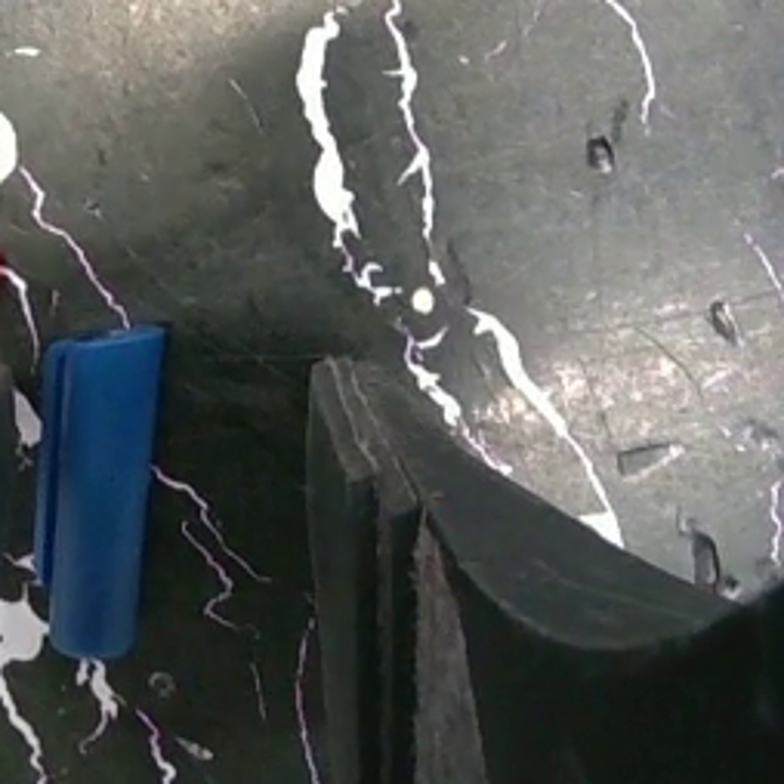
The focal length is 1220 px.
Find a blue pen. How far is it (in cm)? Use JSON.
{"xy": [103, 381], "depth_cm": 14.7}
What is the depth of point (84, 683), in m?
0.161
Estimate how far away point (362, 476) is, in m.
0.108
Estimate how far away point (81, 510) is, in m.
0.150
